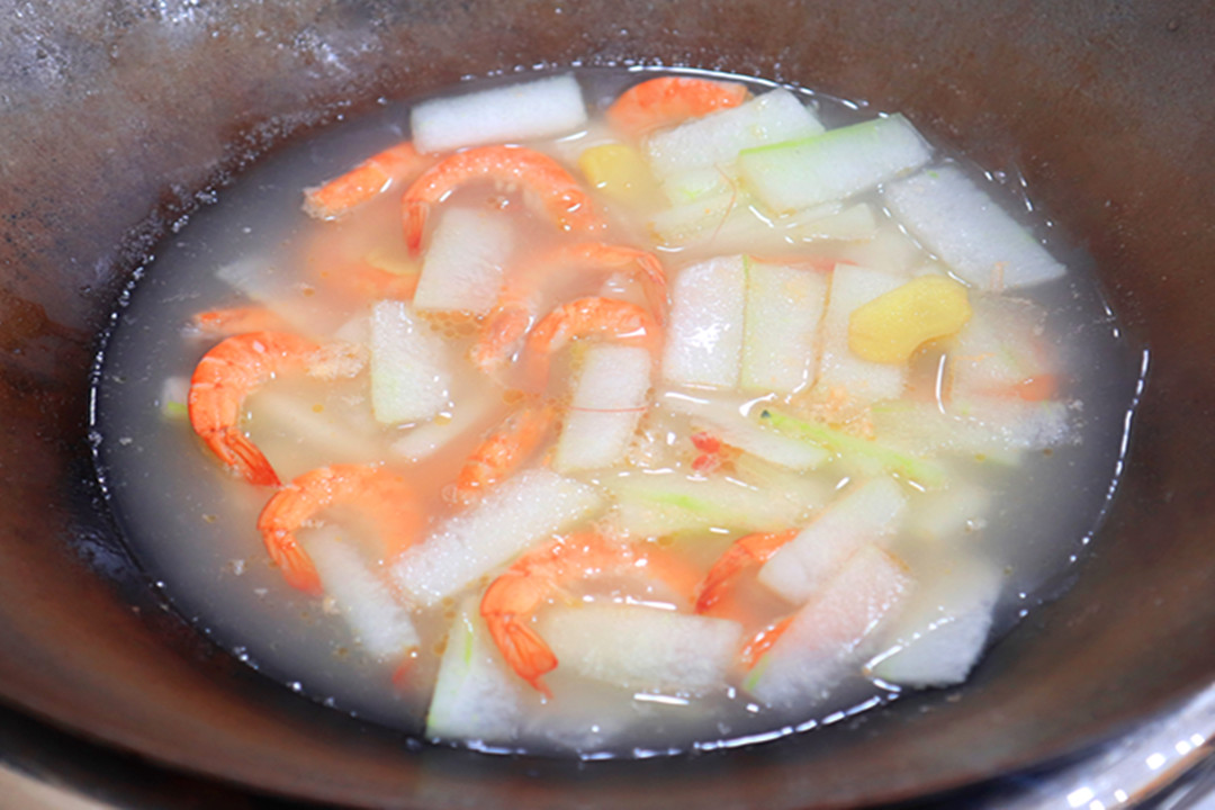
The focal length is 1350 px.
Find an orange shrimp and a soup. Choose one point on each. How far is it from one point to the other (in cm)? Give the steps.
Orange shrimp: at (547, 585), depth ≈ 31.1 cm
Soup: at (613, 413), depth ≈ 33.5 cm
Difference across the image ≈ 4.2 cm
Depth difference = 33.5 - 31.1 = 2.4 cm
Distance = √(difference across the image² + depth difference²) = √(4.2² + 2.4²) = 4.8 cm
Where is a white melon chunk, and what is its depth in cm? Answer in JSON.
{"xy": [700, 504], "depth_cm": 32.1}
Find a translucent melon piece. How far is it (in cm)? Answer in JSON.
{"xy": [492, 533], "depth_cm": 31.8}
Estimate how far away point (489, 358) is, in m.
0.348
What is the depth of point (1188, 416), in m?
0.326
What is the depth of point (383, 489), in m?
0.329
